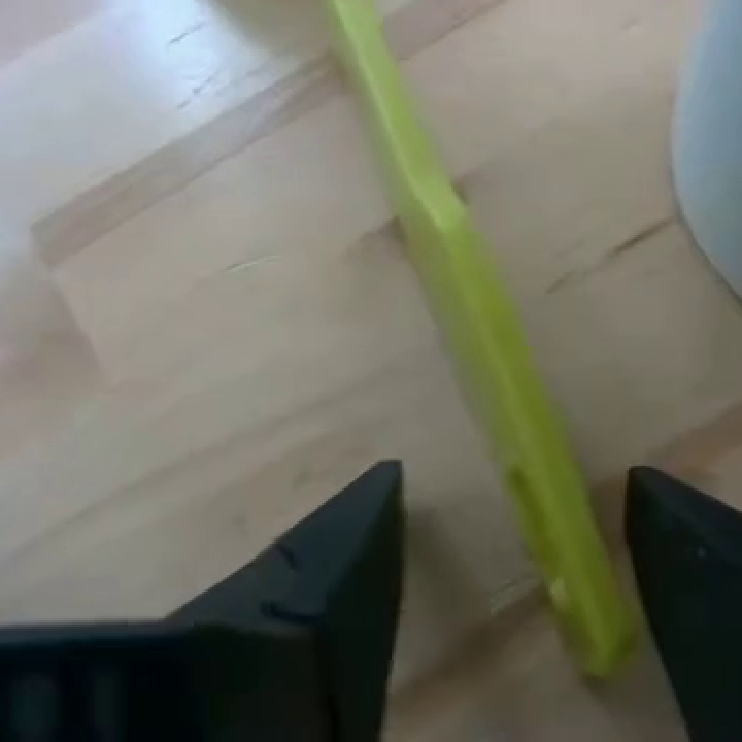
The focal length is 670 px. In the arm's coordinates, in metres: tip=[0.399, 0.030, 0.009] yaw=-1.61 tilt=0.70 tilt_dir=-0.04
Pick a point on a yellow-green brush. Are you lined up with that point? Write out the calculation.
Yellow-green brush: pixel (468, 328)
Spot straight below the gripper: (525, 493)
Offset right in the image ≈ -0.009 m
Offset up in the image ≈ 0.023 m
Image right, in the arm's axes = (cos(yaw), sin(yaw)) = (cos(-1.61), sin(-1.61)) = (-0.039, -0.999)
Image up, in the arm's axes = (-sin(yaw), cos(yaw)) = (0.999, -0.039)
Move = offset right · image right + offset up · image up = -0.009 · (-0.039, -0.999) + 0.023 · (0.999, -0.039) = (0.023, 0.008) m
New position = tip + move = (0.399, 0.030) + (0.023, 0.008) = (0.422, 0.038) m
Distance to move = √(0.023² + 0.008²) = 0.024 m
Lined up (within 0.02 m)? 0.024 ≥ 0.02, so no
